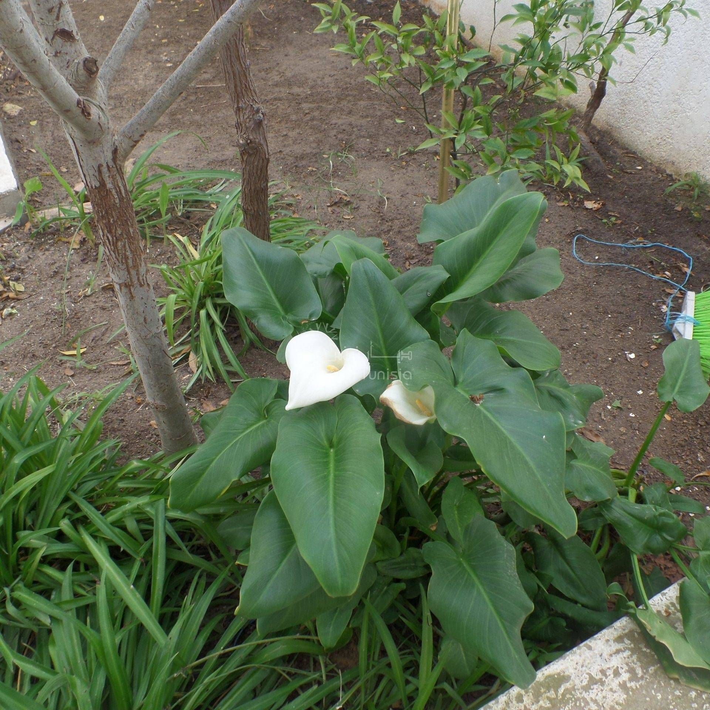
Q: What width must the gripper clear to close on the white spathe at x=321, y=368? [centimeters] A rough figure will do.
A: Best guess: 12 centimeters.
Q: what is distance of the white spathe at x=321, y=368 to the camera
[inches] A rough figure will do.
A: Maybe 56 inches.
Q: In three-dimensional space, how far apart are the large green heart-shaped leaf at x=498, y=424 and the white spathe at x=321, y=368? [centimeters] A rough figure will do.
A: I'd say 31 centimeters.
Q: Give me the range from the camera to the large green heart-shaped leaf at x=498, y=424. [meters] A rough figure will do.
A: Depth: 1.33 meters.
